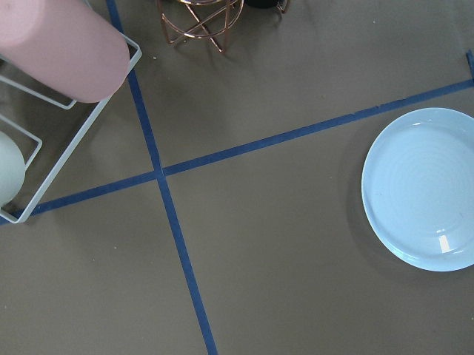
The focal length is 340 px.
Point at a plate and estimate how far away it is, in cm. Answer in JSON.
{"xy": [418, 166], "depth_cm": 40.6}
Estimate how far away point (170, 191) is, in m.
0.382
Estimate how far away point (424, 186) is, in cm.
40.6
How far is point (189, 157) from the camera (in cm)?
38.5
